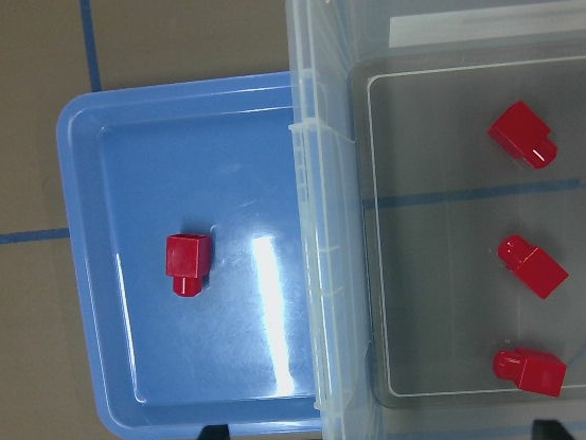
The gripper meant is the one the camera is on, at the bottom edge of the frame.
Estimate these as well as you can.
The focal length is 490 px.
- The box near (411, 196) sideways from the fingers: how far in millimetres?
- 55 mm to the right.
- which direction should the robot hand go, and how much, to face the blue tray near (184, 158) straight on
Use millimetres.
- 163 mm to the left; 118 mm up.
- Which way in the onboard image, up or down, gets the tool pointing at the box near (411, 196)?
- Up.
